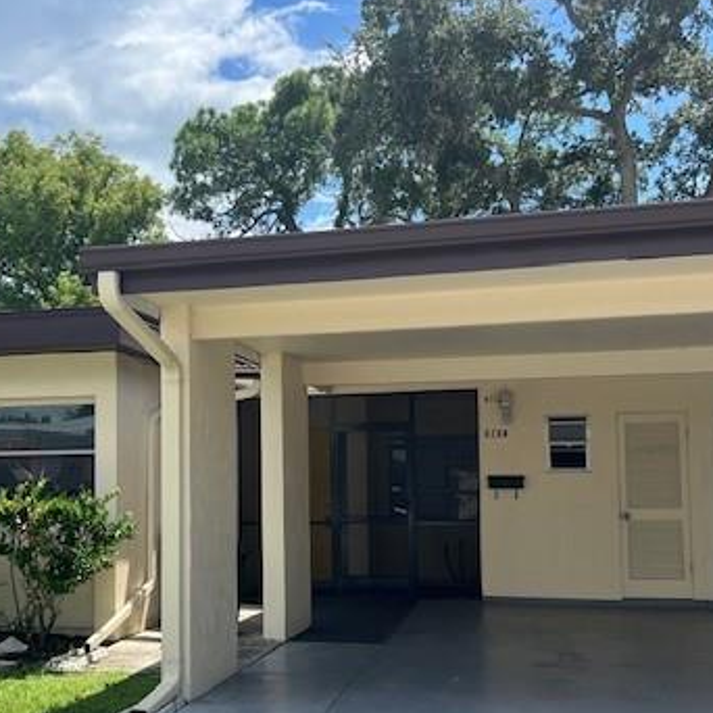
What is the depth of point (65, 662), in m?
7.488
